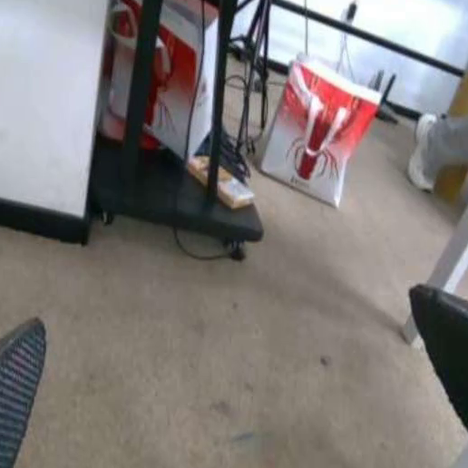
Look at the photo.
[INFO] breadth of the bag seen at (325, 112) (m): 0.26
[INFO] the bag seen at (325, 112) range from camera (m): 1.35
